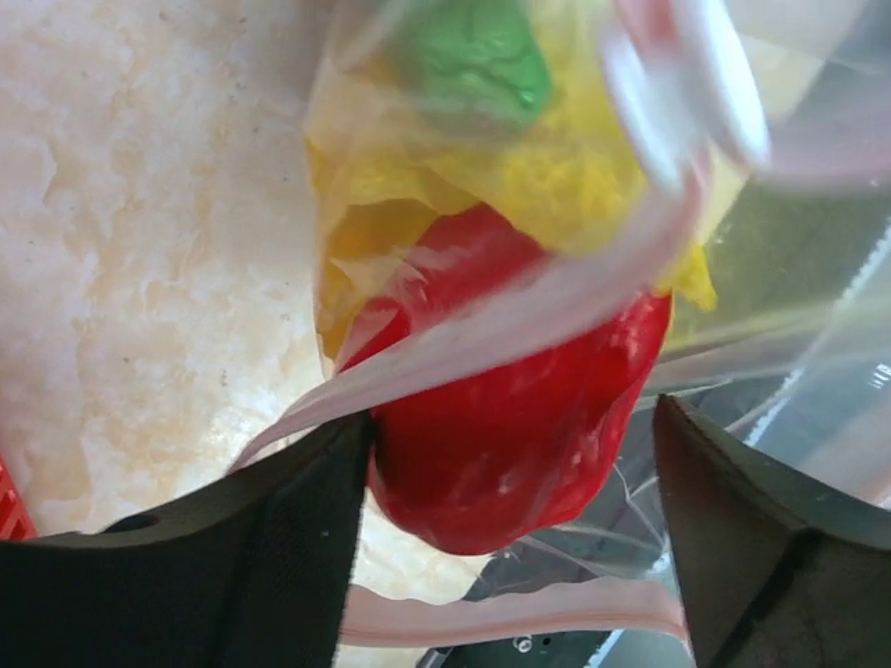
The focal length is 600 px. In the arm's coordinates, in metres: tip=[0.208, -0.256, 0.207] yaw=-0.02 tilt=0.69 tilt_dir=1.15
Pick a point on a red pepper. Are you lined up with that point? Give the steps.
Red pepper: at (496, 446)
Going straight down, the gripper lands at: (516, 412)
Error right in the picture ≈ -0.012 m
Error up in the picture ≈ 0.001 m
Picture right, in the arm's axes = (cos(yaw), sin(yaw)) = (cos(-0.02), sin(-0.02)) = (1.000, -0.020)
Picture up, in the arm's axes = (-sin(yaw), cos(yaw)) = (0.020, 1.000)
Move = error right × picture right + error up × picture up = -0.012 × (1.000, -0.020) + 0.001 × (0.020, 1.000) = (-0.012, 0.001) m
New position = tip + move = (0.208, -0.256) + (-0.012, 0.001) = (0.196, -0.255) m
Length of the move = √((-0.012)² + 0.001²) = 0.012 m
Lined up (within 0.02 m)? 0.012 < 0.02, so yes
